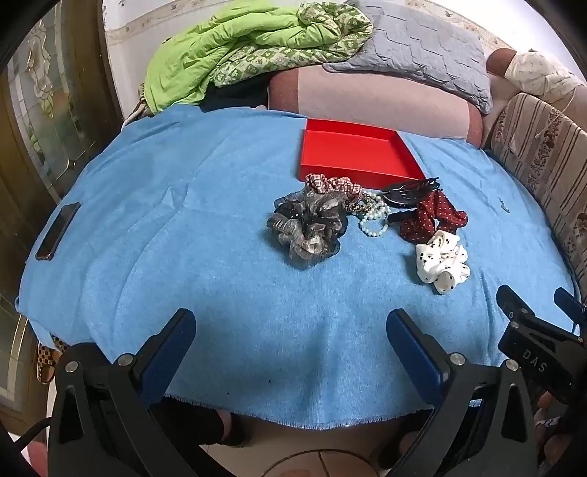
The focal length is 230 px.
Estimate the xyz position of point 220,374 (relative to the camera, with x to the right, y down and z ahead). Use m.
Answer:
(-0.070, 0.127, 0.189)

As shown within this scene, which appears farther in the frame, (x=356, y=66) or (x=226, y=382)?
(x=356, y=66)

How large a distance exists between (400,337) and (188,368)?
20.3cm

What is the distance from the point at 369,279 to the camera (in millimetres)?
256

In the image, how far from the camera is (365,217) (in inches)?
12.46

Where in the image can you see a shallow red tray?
[403, 155]

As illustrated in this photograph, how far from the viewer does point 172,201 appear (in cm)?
34.1

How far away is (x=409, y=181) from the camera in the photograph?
337 millimetres

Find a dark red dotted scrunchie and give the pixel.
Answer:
[433, 217]

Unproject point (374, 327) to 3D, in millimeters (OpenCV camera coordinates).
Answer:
(87, 87, 218)

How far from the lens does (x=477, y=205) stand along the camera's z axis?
36.2 centimetres

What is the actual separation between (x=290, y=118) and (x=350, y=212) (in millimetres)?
431

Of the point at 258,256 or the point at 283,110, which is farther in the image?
the point at 283,110

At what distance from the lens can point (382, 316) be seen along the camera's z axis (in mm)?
225

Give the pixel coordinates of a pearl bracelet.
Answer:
(374, 219)

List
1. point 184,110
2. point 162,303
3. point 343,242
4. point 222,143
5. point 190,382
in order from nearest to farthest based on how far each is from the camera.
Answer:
1. point 190,382
2. point 162,303
3. point 343,242
4. point 222,143
5. point 184,110

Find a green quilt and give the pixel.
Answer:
(235, 47)

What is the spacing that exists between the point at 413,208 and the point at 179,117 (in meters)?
0.693

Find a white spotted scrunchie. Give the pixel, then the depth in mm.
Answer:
[441, 262], 219 mm

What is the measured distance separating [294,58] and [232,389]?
0.792 meters

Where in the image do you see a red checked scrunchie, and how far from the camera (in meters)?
(331, 186), 0.290 meters

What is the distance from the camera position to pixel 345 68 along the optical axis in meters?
0.522

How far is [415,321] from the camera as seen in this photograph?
21.8 cm
